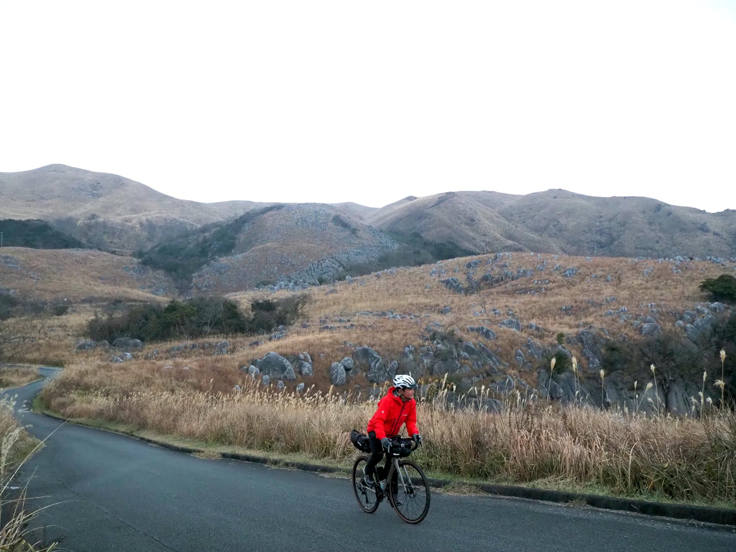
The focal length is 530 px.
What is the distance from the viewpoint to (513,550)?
5020 millimetres

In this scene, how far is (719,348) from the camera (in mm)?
23891

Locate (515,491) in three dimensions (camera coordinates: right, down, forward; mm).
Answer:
(1900, 2787, 6887)

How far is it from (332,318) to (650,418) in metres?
31.7

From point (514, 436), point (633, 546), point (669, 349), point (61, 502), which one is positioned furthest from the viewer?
point (669, 349)

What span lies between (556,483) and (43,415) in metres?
21.2

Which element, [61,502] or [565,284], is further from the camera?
[565,284]

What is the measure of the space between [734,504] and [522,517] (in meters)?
2.15

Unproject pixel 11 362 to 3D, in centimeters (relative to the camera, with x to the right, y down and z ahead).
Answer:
(-2457, 595, 3678)

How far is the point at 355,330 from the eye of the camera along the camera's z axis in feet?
107

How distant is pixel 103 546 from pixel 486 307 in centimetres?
3708

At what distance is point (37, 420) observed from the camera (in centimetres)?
1941

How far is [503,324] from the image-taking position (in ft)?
108

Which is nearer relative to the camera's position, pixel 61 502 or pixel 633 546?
pixel 633 546

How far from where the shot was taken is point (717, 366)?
2122 cm

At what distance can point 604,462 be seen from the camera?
22.2ft

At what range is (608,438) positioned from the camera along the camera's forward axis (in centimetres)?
705

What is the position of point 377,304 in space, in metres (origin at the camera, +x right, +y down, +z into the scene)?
(0.84, 2.44, 45.97)

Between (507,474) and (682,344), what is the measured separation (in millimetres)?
21496

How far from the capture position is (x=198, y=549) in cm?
545

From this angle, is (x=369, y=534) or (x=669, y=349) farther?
(x=669, y=349)

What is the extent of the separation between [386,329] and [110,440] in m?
19.3

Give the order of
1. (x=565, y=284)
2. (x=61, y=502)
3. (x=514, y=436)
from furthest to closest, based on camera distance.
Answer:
(x=565, y=284) → (x=514, y=436) → (x=61, y=502)
